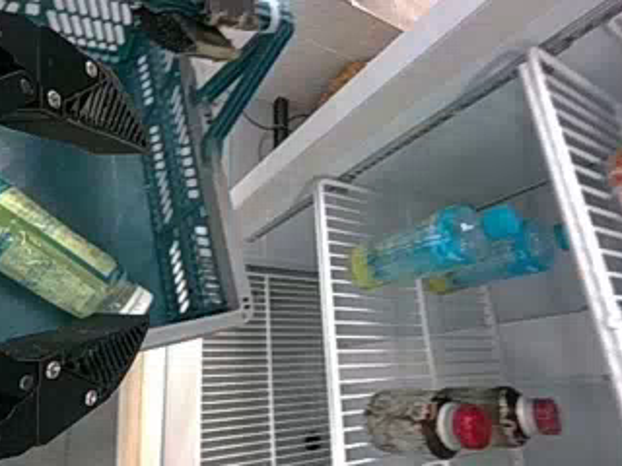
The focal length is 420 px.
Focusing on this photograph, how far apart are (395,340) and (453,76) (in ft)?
1.10

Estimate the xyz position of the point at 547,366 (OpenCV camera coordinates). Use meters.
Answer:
(0.339, 0.192, 0.624)

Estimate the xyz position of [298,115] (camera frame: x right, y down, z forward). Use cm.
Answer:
(-5.4, -47.5, 170.1)

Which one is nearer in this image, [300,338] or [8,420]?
[8,420]

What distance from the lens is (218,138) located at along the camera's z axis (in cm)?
29.1

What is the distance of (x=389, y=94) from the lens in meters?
0.43

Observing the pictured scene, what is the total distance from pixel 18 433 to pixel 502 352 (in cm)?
70.1

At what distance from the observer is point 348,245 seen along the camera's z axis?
0.58 meters

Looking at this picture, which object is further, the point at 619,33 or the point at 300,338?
the point at 300,338

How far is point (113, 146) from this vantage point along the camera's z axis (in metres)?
0.16

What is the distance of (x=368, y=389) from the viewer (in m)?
0.52

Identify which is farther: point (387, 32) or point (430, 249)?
point (387, 32)

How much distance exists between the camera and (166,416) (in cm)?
67.4

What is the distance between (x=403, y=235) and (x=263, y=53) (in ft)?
0.99

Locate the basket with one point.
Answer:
(191, 233)

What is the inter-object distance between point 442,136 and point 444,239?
142 mm

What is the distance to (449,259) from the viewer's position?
431 millimetres

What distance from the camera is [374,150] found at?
1.731 feet
